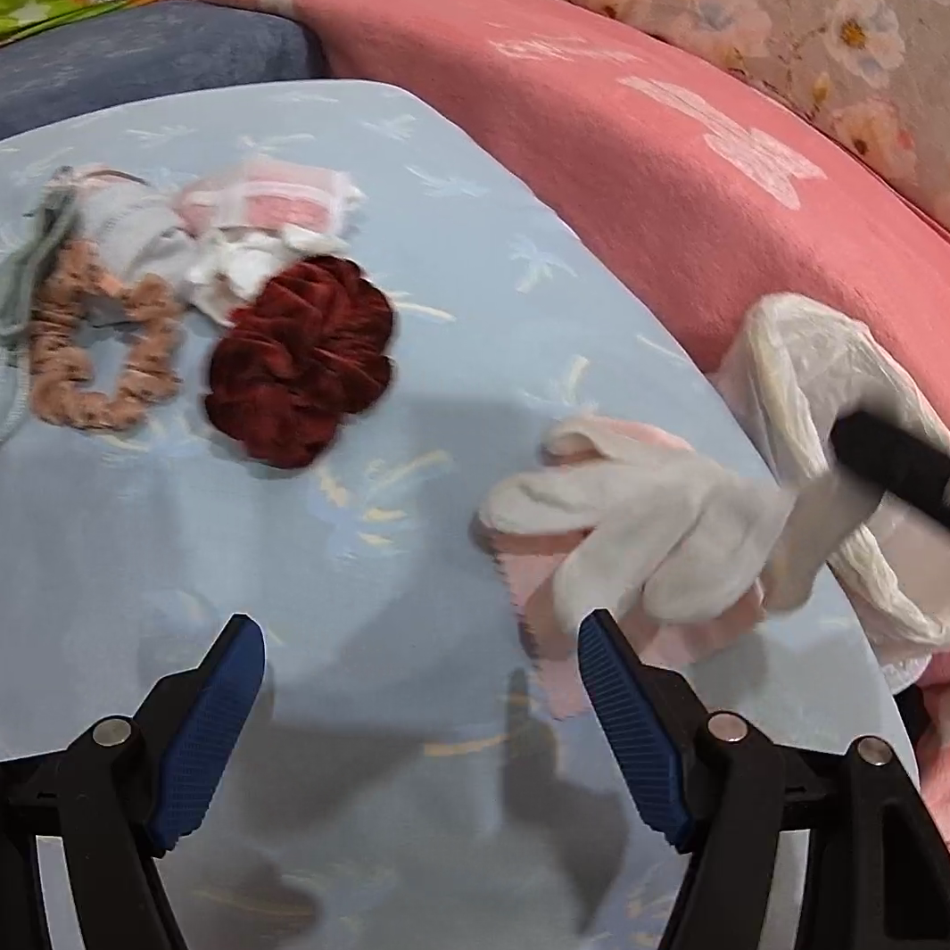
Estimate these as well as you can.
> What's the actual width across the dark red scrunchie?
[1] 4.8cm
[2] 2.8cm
1
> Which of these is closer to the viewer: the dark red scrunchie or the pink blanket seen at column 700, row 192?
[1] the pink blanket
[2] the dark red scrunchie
2
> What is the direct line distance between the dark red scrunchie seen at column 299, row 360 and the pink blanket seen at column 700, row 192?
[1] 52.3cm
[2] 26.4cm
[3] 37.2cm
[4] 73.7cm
3
